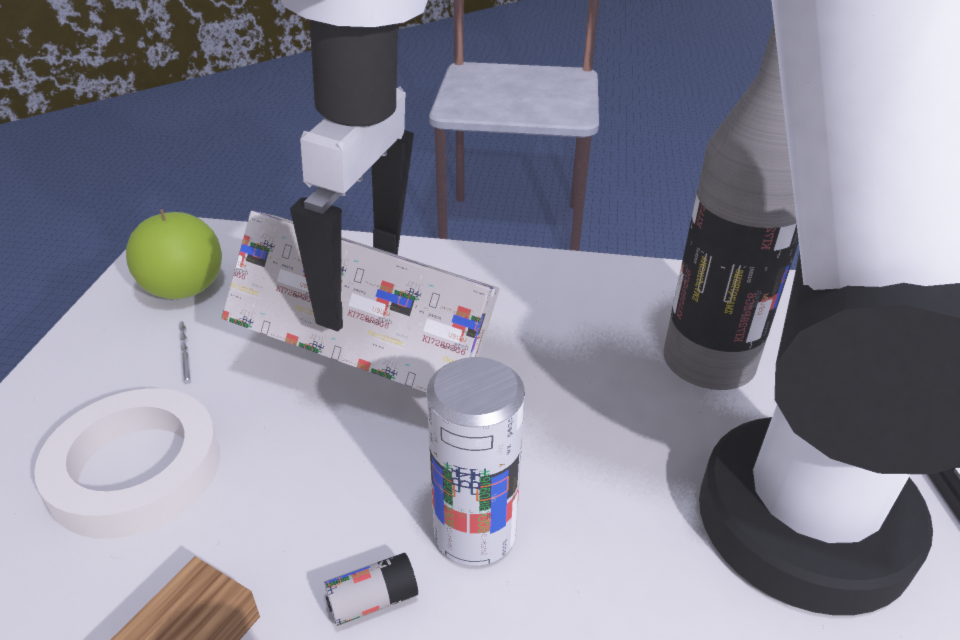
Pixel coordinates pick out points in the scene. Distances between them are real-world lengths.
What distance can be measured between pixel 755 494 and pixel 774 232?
0.17 meters

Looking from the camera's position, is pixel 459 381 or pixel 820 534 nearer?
pixel 459 381

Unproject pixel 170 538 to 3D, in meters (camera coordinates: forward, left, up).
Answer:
(0.482, 0.199, -0.141)

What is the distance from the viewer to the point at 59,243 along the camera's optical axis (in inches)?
90.15

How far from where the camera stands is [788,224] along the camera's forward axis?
1.640 ft

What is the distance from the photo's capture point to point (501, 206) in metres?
2.48

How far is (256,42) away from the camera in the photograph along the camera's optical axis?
3.43m

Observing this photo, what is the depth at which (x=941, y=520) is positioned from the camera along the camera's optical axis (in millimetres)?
497

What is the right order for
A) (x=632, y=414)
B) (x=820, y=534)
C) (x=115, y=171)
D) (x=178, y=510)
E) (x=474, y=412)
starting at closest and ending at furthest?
(x=474, y=412) → (x=820, y=534) → (x=178, y=510) → (x=632, y=414) → (x=115, y=171)

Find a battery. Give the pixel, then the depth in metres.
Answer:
(371,588), 0.429 metres

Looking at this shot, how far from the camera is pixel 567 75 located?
7.081 ft

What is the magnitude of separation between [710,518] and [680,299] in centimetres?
17.3

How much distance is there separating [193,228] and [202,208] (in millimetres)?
1948

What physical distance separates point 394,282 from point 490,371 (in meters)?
0.14

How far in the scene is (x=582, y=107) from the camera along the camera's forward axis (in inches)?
78.04

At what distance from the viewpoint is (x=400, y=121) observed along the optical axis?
1.582 ft

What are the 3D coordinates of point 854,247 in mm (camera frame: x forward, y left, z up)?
(335, -168, 32)

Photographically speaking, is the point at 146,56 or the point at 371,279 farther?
the point at 146,56
